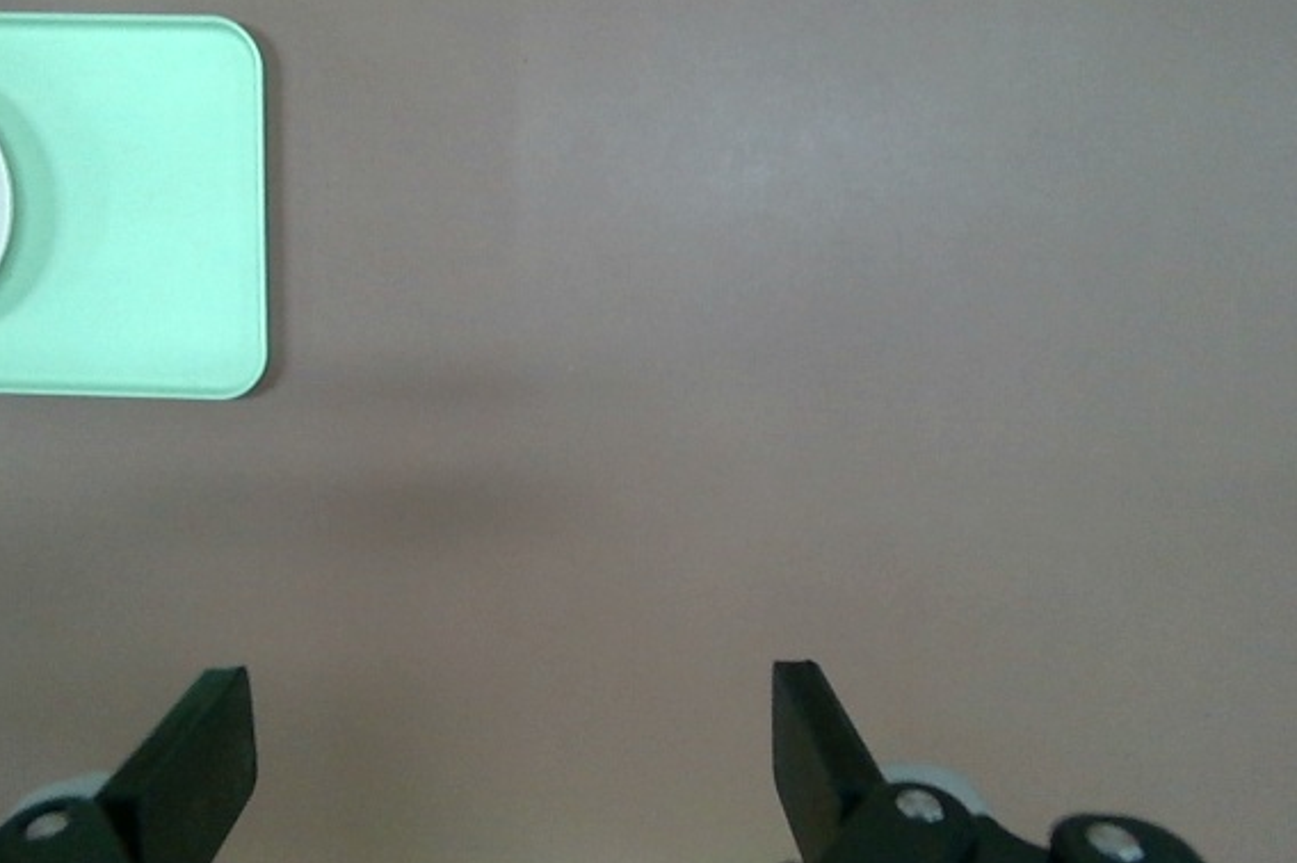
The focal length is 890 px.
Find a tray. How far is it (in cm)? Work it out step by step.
Location: (126, 293)
Edges: (47, 391), (54, 14)
Size in the image = √((54 − 47)² + (391 − 14)²) = 377 px
True size ≈ 26.7 cm
Distance from the camera = focal length × true size / size in the image = 890 × 26.7 / 377 = 63.0 cm
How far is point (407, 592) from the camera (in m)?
0.658
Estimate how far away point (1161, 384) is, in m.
0.619
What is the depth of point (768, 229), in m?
0.614
